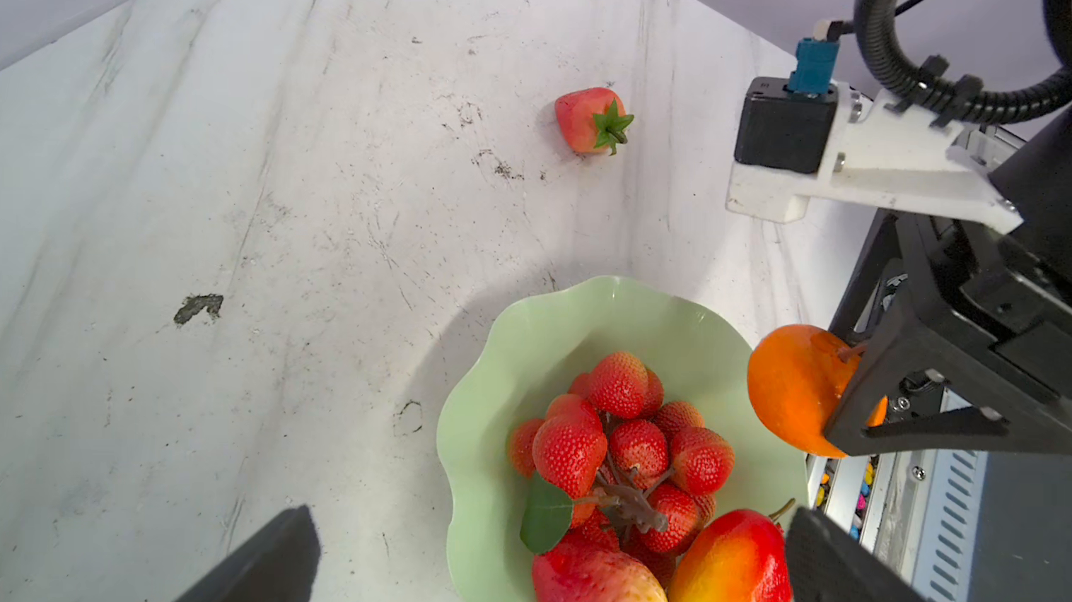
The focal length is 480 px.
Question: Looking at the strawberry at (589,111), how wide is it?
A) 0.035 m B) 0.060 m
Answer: B

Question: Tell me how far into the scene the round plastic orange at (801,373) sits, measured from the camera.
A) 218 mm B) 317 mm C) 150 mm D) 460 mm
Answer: A

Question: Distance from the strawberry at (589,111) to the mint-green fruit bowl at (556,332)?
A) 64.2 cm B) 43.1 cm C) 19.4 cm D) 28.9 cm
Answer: C

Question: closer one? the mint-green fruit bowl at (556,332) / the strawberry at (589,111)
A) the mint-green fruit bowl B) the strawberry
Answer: A

